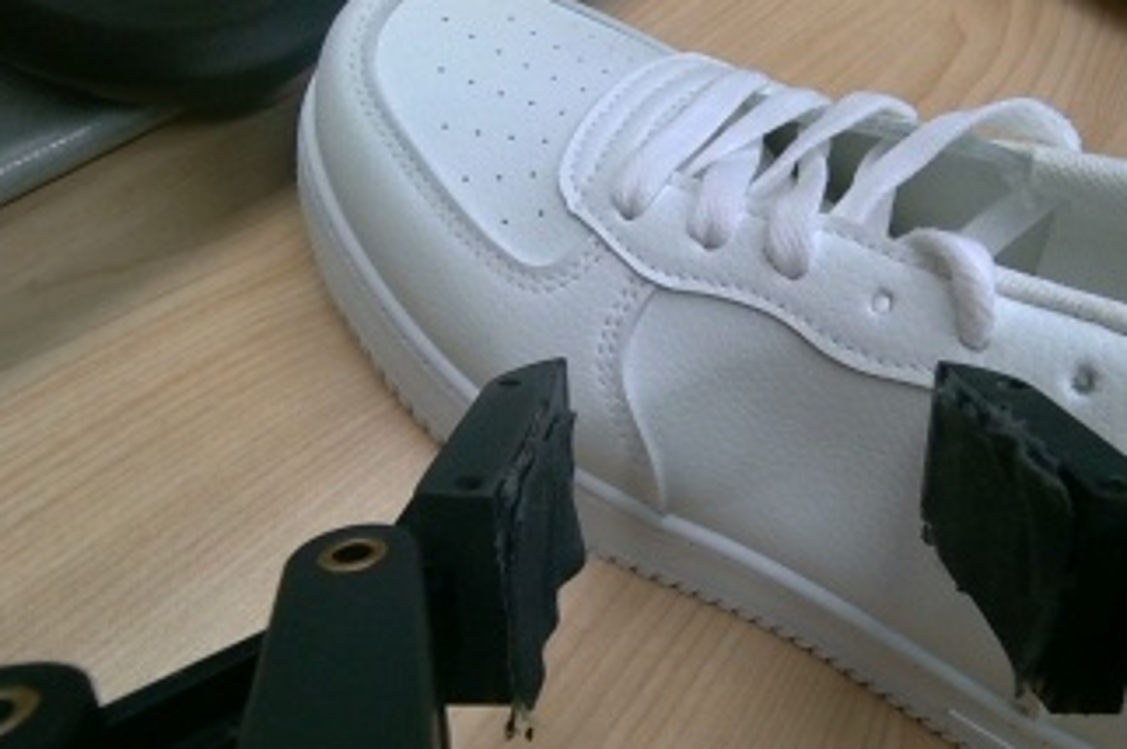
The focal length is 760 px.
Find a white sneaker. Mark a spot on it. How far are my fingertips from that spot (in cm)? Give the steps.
Where the fingertips would meet: pixel (743, 423), depth: about 11.2 cm
White sneaker: pixel (621, 208), depth: about 14.0 cm
Ahead = object depth - fingertip depth = 14.0 - 11.2 = 2.8 cm
Right of the fingertips: about -2.0 cm
Down from the fingertips: about -3.9 cm
Distance = sqrt(ahead^2 + right^2 + down^2) = sqrt(2.8^2 + (-2.0)^2 + (-3.9)^2) = 5.2 cm
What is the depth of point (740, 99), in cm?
15.0
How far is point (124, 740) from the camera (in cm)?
6.0
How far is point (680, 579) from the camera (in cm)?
17.3
